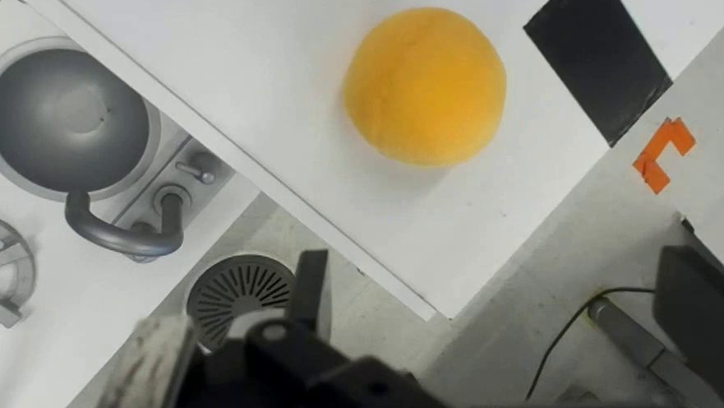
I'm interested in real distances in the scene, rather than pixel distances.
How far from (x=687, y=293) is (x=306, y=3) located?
0.192m

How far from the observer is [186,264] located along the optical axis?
681 mm

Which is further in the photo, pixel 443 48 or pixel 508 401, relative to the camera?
pixel 508 401

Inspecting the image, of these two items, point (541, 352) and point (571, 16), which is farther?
point (541, 352)

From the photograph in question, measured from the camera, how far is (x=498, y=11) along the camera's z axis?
11.40 inches

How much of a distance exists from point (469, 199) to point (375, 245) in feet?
0.184

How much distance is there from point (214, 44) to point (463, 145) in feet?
0.370

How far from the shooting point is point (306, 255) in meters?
0.147

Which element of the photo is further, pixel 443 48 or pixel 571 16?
pixel 571 16

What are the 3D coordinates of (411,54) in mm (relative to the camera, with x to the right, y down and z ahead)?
(19, -58, 233)

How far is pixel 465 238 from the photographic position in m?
0.323

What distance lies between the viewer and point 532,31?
11.73 inches

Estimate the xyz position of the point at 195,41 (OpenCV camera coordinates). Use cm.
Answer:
(-6.9, -6.8, 25.4)

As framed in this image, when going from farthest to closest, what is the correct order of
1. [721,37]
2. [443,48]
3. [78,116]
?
[721,37], [78,116], [443,48]

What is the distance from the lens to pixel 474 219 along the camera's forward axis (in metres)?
0.321

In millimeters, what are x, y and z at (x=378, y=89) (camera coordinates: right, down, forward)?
(7, -45, 238)

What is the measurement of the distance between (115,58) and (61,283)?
18.67 inches

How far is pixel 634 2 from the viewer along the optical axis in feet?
1.015

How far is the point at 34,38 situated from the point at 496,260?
1.608 ft

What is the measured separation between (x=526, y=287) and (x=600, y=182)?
0.326 meters

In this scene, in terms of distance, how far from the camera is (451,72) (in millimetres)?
232

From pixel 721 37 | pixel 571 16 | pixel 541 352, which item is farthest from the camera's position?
pixel 541 352

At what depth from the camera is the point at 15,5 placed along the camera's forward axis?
56.8 cm
